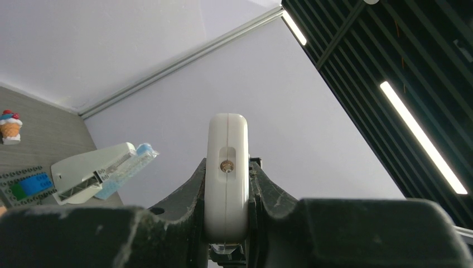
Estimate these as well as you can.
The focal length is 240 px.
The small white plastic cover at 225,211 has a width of 1.7cm.
